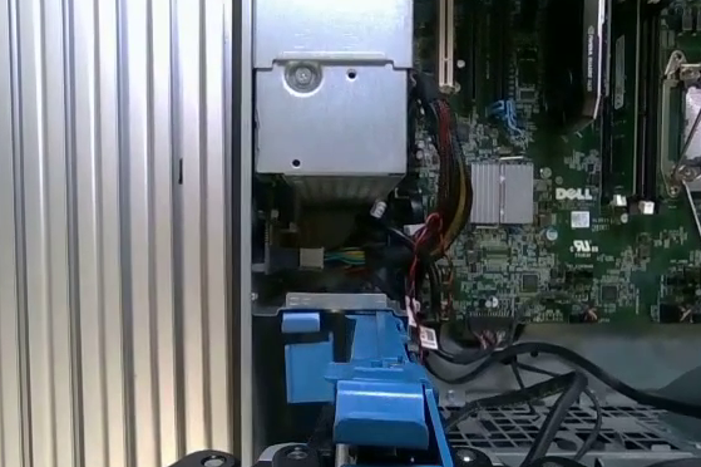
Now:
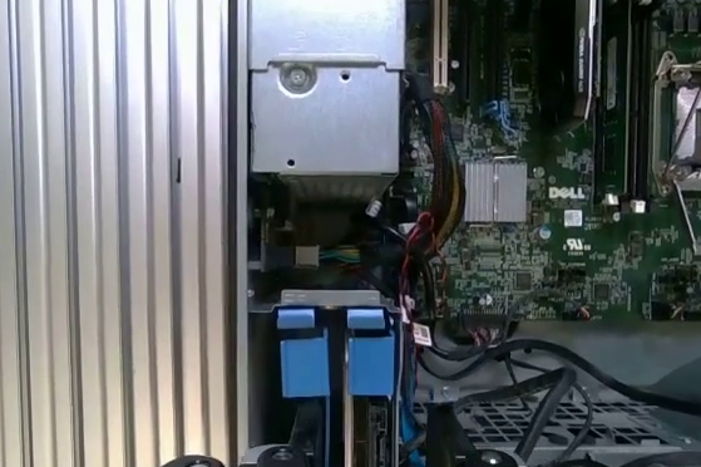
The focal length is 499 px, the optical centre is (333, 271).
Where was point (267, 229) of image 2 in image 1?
[271, 230]
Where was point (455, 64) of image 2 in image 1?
[461, 64]
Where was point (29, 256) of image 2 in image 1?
[29, 258]
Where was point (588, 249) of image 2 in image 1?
[596, 250]
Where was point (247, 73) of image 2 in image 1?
[251, 71]
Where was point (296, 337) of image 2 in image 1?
[301, 341]
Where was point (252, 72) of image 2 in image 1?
[257, 70]
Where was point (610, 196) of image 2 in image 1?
[618, 197]
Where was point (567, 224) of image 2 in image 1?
[574, 225]
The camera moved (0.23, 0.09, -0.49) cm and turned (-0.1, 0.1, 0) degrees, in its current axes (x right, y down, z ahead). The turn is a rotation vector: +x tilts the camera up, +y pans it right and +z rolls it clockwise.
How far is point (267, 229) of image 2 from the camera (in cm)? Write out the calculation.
Same point in image 1: (271, 230)
Lens distortion: small
Without the rotation = (271, 230) rotated by (0.1, -0.1, 0) degrees = (270, 229)
Shift in x = 270 - 267 = 3 px, too small to triangulate
Depth ≈ 23.7 cm
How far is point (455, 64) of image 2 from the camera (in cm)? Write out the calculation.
Same point in image 1: (461, 64)
Lens distortion: small
Without the rotation = (461, 64) rotated by (0.1, -0.1, 0) degrees = (460, 63)
Shift in x = 460 - 455 = 5 px, too small to triangulate
Depth ≈ 34.6 cm
